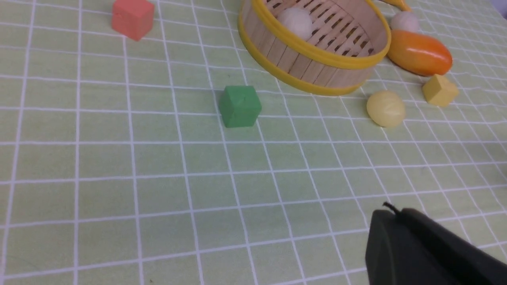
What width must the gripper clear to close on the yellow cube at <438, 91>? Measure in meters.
0.048

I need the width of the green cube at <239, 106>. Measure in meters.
0.051

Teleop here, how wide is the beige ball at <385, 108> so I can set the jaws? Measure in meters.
0.054

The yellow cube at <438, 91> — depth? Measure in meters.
0.559

